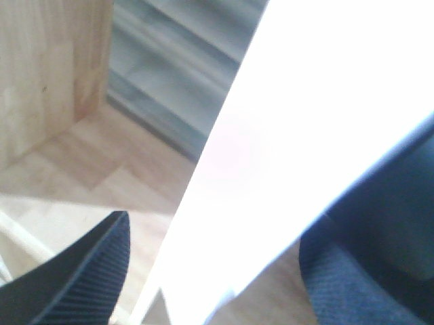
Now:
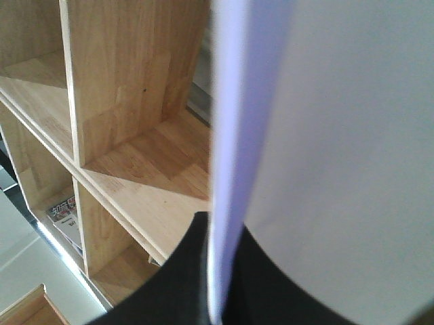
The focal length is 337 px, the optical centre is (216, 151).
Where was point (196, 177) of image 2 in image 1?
[123, 183]
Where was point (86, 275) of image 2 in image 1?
hidden
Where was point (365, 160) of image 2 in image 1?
hidden
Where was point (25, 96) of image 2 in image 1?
out of view
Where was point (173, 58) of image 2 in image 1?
[76, 47]
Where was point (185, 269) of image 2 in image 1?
on the gripper
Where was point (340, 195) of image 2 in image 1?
hidden
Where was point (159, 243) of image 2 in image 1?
hidden
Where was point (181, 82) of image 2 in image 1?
[94, 73]
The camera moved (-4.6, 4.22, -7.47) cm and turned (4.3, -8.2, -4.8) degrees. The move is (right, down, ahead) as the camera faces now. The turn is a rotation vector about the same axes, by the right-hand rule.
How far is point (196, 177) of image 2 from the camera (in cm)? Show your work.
Match in image 1: (123, 183)
Lens distortion: small
Corrected for the turn = (123, 183) rotated by (-4.3, 8.2, 4.8) degrees = (169, 202)
Parallax in x = 169 - 196 = -27 px
Pixels from centre = 169 - 216 = -47 px
Depth = (focal length × move right - pixels from centre × move ahead) / parallax = (337 × (-4.6) - (-47) × (-7.47)) / (-27) = (-1550.2 - 351.09) / (-27) = -1901.29 / (-27) = 70.4 cm
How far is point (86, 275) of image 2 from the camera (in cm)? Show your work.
Match in image 1: hidden, so can't triangulate
Depth by eye ≈ 106.3 cm
